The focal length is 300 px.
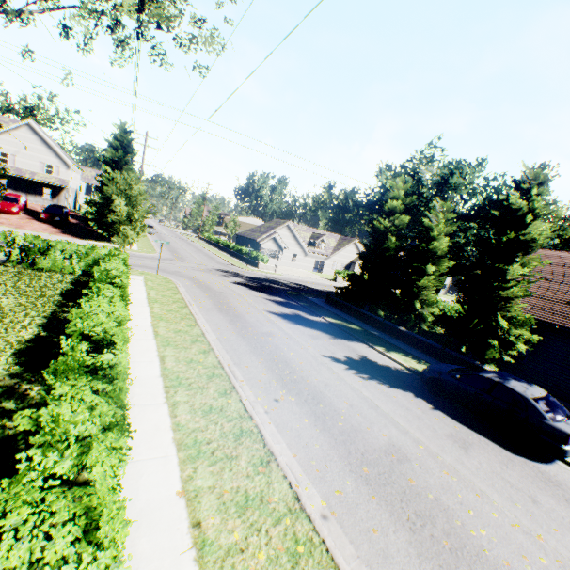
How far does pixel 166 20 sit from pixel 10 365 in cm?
1268

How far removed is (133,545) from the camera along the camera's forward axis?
408cm

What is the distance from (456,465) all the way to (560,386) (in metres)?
11.9

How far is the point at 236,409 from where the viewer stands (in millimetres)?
7689

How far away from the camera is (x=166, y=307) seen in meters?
14.7

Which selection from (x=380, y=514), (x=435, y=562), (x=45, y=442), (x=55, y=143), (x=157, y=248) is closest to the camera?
(x=45, y=442)

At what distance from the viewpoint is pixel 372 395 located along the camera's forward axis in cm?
1050

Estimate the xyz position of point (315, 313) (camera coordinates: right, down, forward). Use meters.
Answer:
(2.14, 2.03, 21.05)

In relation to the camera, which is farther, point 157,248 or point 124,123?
point 157,248

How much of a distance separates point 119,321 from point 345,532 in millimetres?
6967

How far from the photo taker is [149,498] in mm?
4782

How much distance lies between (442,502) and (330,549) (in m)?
3.10

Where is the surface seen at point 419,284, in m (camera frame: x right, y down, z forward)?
(8.51, 0.00, 18.99)

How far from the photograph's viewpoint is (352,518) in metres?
5.40

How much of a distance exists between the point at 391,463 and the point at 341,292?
18261 mm

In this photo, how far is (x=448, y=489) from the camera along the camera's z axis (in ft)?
22.0

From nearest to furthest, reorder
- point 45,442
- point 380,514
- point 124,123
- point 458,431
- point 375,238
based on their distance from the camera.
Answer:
point 45,442 < point 380,514 < point 458,431 < point 375,238 < point 124,123

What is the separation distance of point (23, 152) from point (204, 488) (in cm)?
5579

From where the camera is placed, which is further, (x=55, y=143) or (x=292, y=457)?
(x=55, y=143)

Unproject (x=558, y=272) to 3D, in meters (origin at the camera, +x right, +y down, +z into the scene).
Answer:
(16.50, -0.74, 18.23)

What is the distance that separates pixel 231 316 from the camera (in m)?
16.0

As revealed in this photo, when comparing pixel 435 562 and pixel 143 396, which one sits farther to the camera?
pixel 143 396

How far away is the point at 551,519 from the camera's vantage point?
6.49 meters
